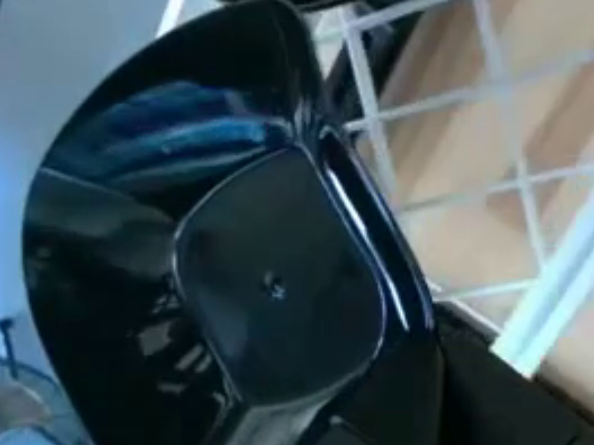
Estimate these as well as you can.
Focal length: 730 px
**Question:** please estimate depth for the surface at x=527, y=306
Roughly is fine. Tell me briefly.
**Answer:** Approximately 17 centimeters.

**Question:** what depth is the surface at x=586, y=122 at
Roughly is fine. Tell me briefly.
**Answer:** The surface at x=586, y=122 sits about 30 centimeters away.

**Question:** Tell me how far into the scene the glossy black mini plate located at x=248, y=286 sits, measured from the camera. Roughly is fine. Tell me briefly.
**Answer:** Maybe 13 centimeters.

**Question:** How much is the distance from the surface at x=154, y=212 to the glossy black mini plate located at x=248, y=286? Roughly is fine. Tell me briefly.
**Answer:** I get 2 centimeters.

